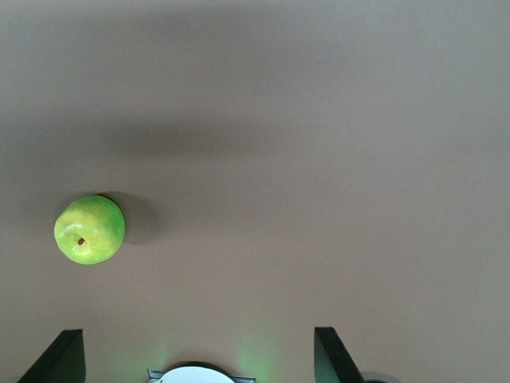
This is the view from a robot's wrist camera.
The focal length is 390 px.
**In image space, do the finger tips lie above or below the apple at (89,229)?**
below

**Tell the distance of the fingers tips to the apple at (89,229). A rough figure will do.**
32 centimeters

